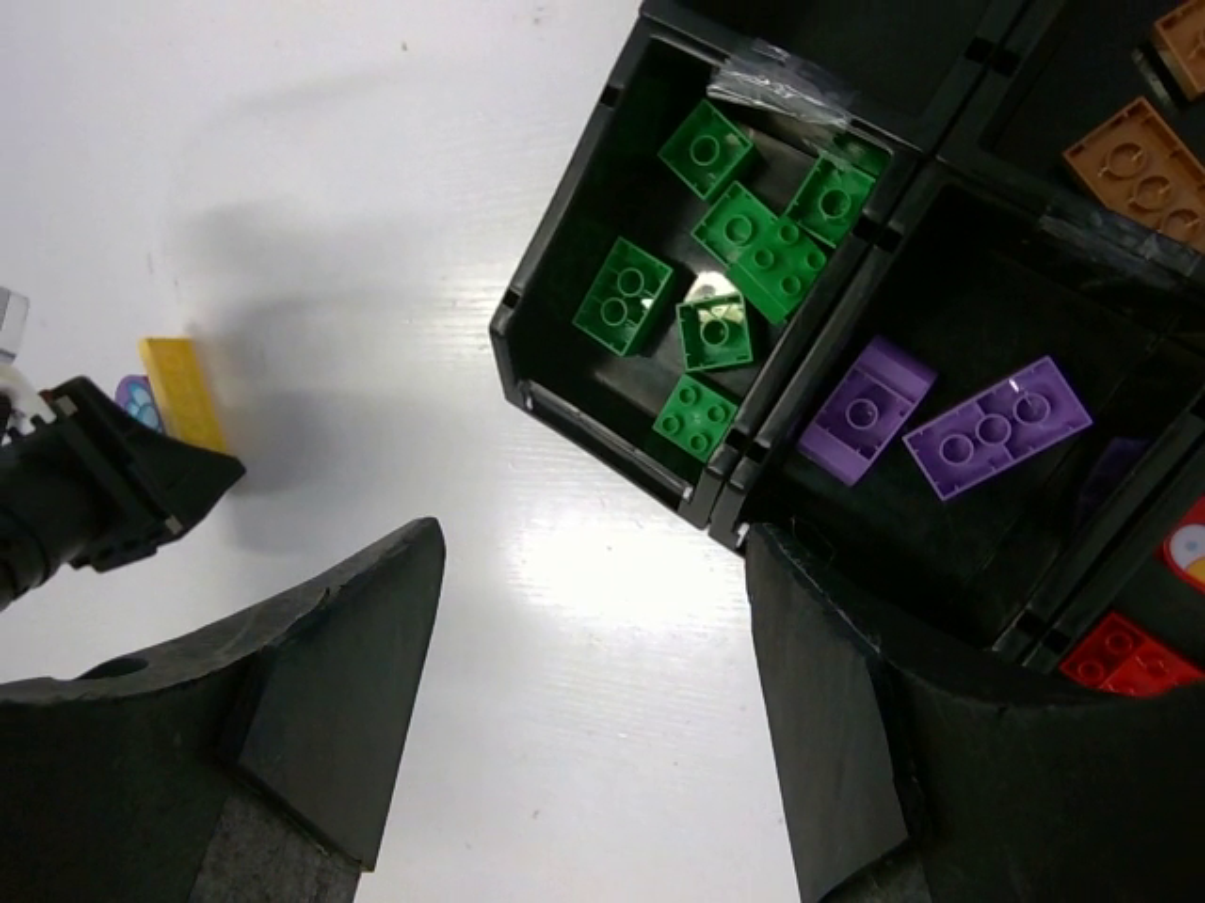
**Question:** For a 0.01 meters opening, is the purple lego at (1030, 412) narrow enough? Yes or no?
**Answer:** no

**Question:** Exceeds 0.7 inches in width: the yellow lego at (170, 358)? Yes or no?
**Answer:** yes

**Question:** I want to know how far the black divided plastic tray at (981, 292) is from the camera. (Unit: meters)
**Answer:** The distance between the lens and the black divided plastic tray at (981, 292) is 0.311 meters.

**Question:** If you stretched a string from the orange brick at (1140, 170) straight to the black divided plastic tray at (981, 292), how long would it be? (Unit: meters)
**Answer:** The black divided plastic tray at (981, 292) lies at a distance from the orange brick at (1140, 170) of about 0.068 meters.

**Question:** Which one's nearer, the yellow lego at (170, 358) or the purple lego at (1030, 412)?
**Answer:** Of the yellow lego at (170, 358) and the purple lego at (1030, 412), nearest the camera position is the purple lego.

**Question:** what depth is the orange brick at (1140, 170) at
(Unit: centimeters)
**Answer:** From the lens, the orange brick at (1140, 170) is about 27.5 centimeters away.

